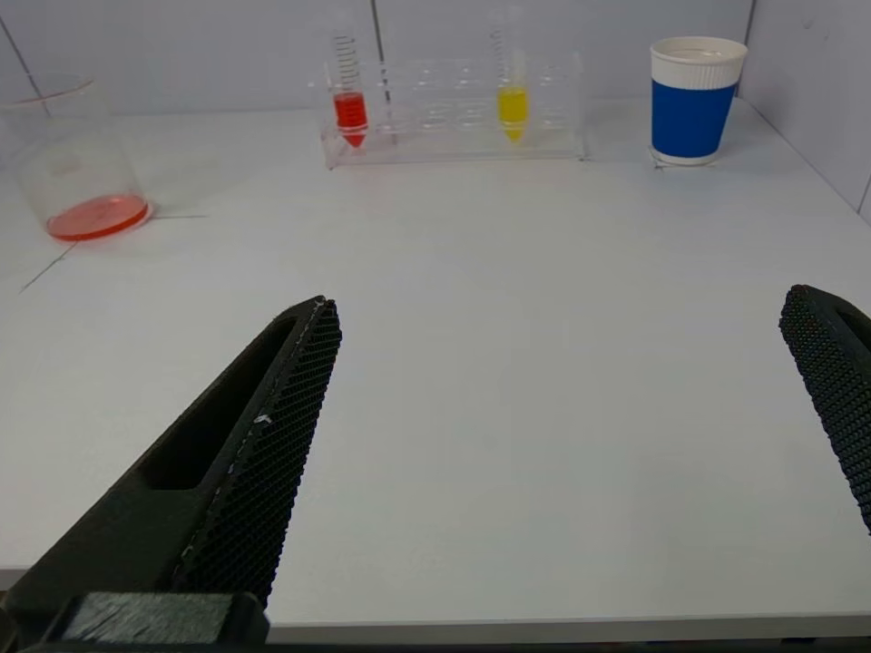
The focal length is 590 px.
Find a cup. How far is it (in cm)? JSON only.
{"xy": [698, 62], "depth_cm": 45.6}
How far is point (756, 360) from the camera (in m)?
0.32
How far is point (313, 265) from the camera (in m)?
0.41
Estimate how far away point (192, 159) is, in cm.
56.7
